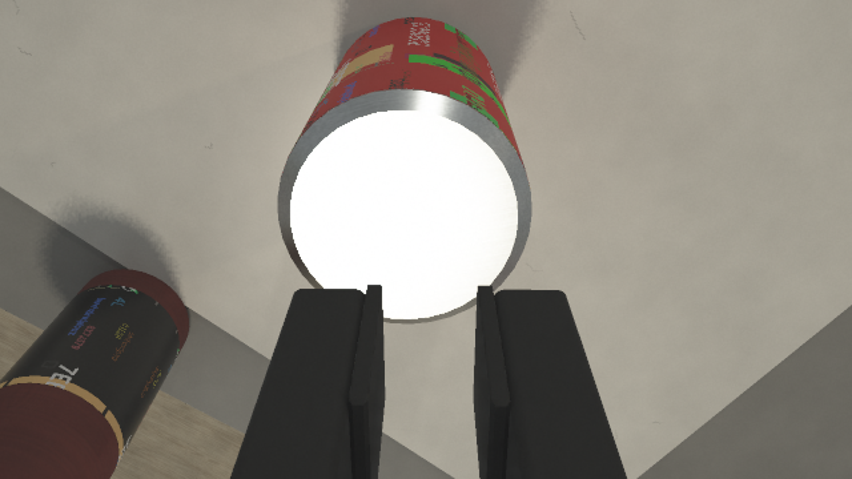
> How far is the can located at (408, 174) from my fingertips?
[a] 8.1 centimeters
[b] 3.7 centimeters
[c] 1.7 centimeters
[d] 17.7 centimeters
a
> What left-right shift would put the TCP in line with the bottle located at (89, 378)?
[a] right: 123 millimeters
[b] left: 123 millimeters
b
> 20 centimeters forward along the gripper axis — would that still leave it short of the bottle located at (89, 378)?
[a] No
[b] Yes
a
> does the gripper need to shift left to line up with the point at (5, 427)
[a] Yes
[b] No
a
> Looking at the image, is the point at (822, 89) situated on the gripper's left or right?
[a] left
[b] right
b
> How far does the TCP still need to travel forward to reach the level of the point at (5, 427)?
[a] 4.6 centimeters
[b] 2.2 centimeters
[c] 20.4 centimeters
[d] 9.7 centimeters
d
